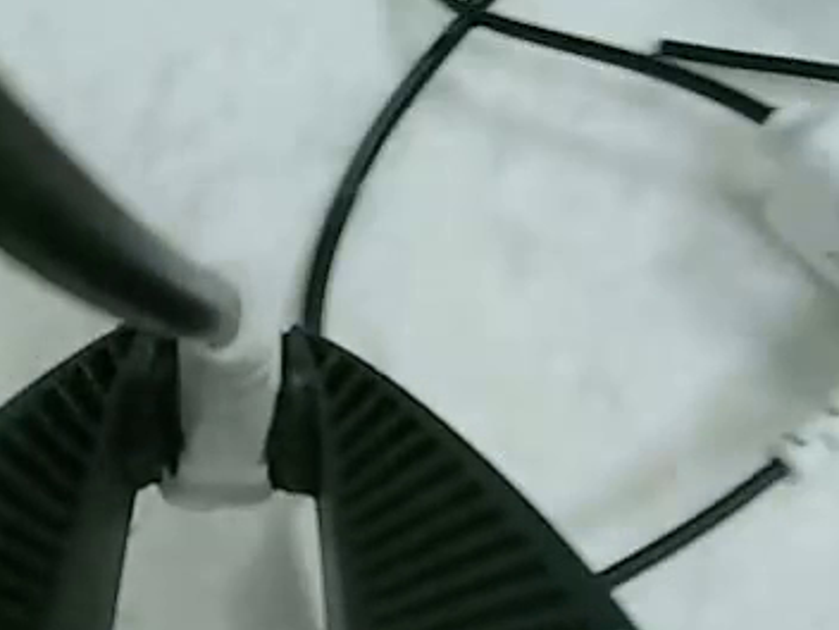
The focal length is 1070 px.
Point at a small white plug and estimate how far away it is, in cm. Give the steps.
Position in the image: (218, 452)
Edges: (179, 381), (276, 390)
Apparent size = sqrt((276 - 179)^2 + (390 - 381)^2) = 97 px
Actual size: about 1.1 cm
Depth = focal length * actual size / apparent size = 1070 * 1.1 / 97 = 12.1 cm
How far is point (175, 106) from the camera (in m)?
0.258
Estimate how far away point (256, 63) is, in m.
0.260
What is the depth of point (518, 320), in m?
0.211
